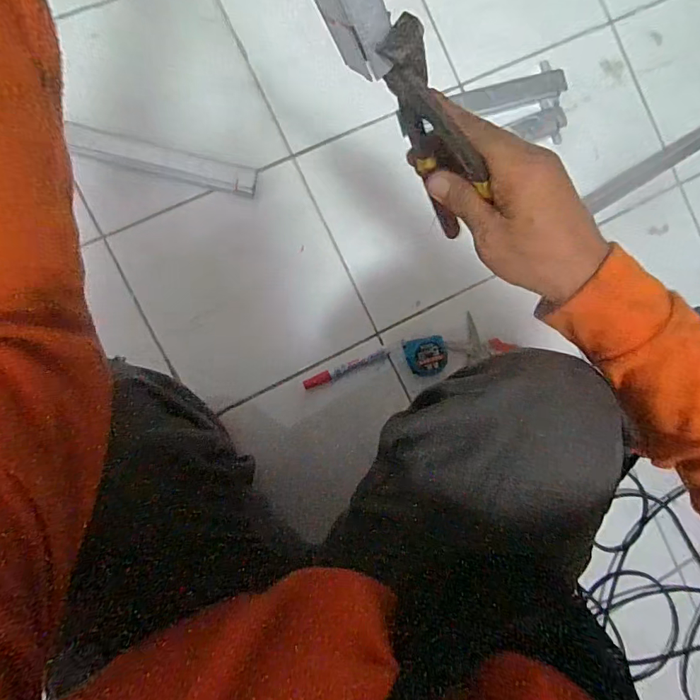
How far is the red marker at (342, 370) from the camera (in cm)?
66.1
